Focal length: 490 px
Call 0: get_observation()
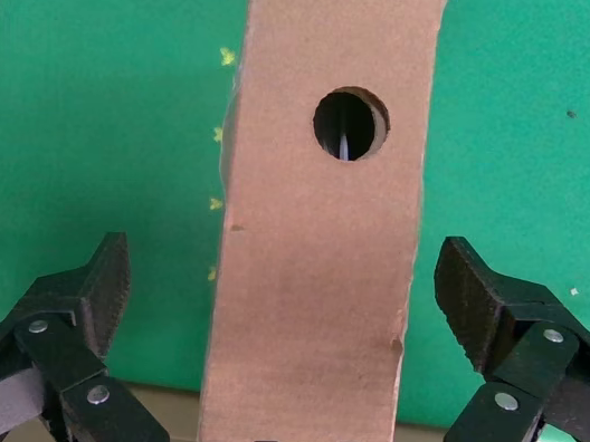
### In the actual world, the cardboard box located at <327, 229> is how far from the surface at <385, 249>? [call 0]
About 0.017 m

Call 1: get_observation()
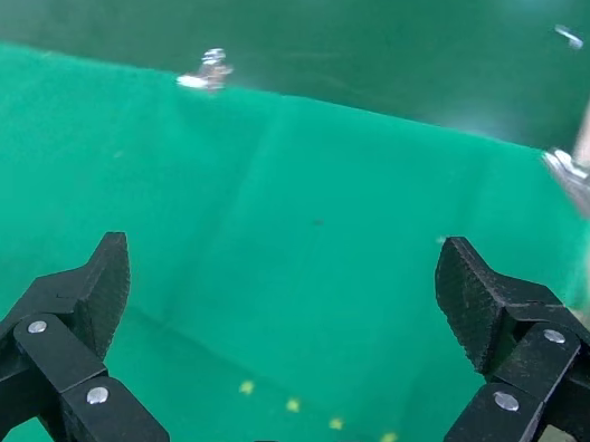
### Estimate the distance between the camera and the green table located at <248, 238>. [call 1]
About 0.575 m

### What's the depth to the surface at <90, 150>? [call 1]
About 0.726 m

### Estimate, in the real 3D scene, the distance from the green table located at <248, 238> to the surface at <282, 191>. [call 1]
About 0.068 m

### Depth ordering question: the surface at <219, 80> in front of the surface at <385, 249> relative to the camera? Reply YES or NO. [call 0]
NO

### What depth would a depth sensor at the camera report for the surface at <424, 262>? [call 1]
About 0.496 m

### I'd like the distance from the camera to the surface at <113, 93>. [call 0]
About 0.359 m

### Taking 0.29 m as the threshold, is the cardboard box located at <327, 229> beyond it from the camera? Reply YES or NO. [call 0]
NO

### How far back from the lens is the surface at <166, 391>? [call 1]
About 0.553 m

